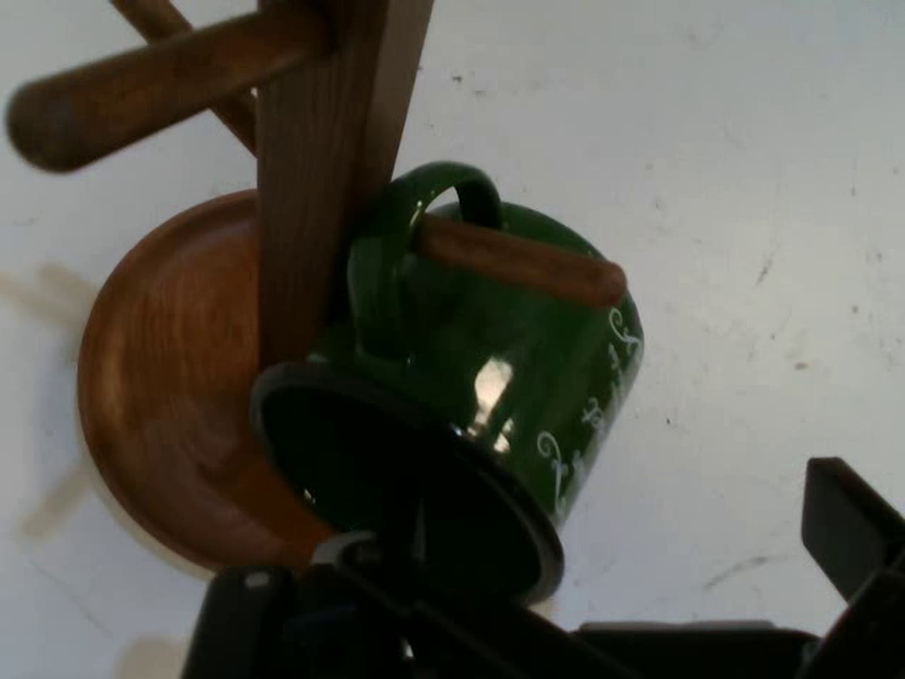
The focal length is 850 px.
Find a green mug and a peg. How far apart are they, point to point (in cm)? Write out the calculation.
Green mug: at (481, 368), depth ≈ 19.3 cm
Peg: at (516, 263), depth ≈ 17.0 cm
Gap across the image ≈ 2.3 cm
Depth gap = 19.3 − 17.0 = 2.3 cm
Total distance = √(gap across the image² + depth gap²) = √(2.3² + 2.3²) = 3.3 cm
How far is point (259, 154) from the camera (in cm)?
17.2
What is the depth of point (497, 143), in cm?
39.1
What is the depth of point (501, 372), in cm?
19.5
